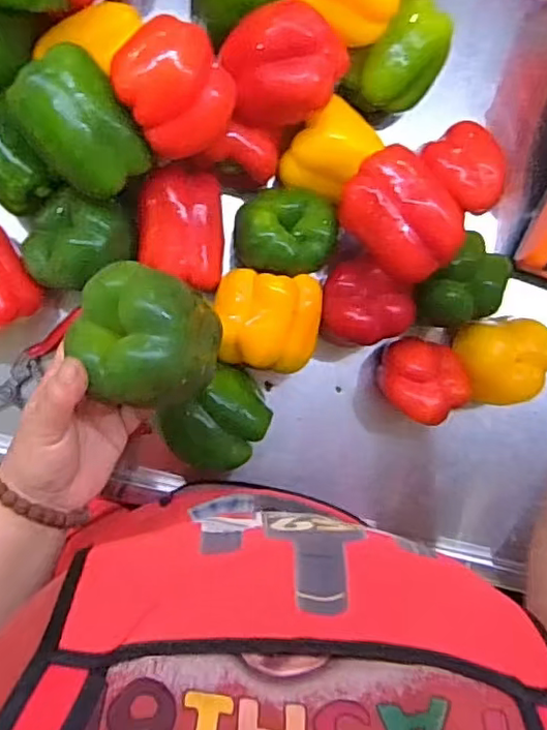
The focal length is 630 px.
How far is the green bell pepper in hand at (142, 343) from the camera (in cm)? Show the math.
Edge pixels: (65, 335), (222, 334)
Physical span ~ 9.8 cm
Span in pixels = sqrt((222 - 65)**2 + (335 - 334)**2) = 157 px
Depth = focal length * physical span / span in pixels = 630 * 9.8 / 157 = 39.3 cm
